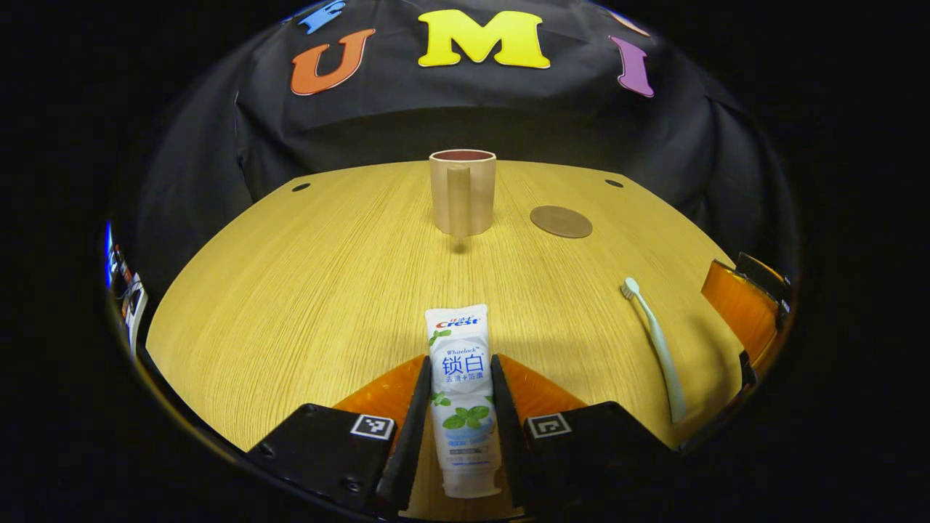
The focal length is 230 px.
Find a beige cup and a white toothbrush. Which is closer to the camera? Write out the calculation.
Beige cup: at (463, 198), depth ≈ 19.8 cm
White toothbrush: at (631, 288), depth ≈ 17.5 cm
Compare the depths: 17.5 < 19.8
Answer: white toothbrush
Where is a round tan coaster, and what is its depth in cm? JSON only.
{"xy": [554, 219], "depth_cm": 28.9}
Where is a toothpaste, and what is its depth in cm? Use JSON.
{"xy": [456, 325], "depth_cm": 13.7}
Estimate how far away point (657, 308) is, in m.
0.166
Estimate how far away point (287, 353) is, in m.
0.131
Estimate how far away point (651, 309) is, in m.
0.167
